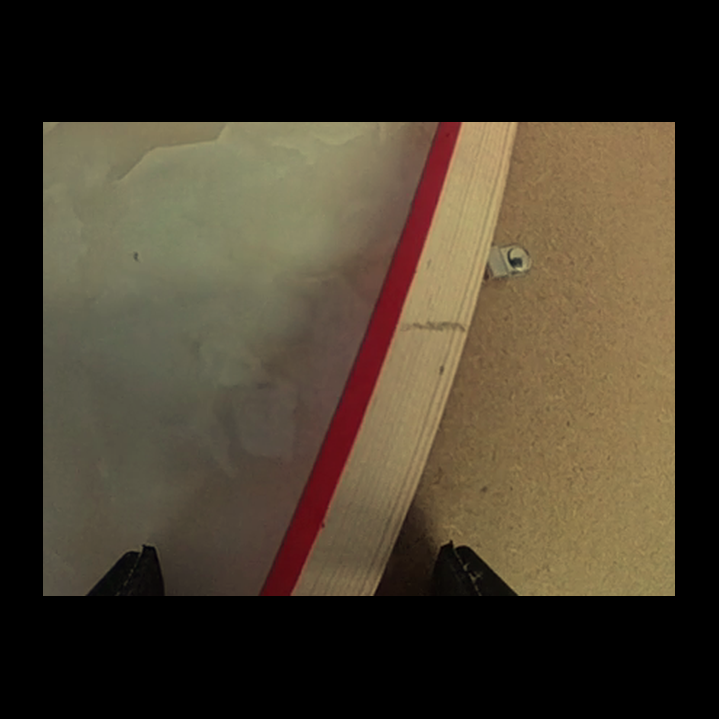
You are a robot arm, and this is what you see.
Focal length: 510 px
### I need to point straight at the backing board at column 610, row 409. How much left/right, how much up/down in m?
Right by 0.09 m and up by 0.01 m

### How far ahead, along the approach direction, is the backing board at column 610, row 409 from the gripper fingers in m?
0.03 m

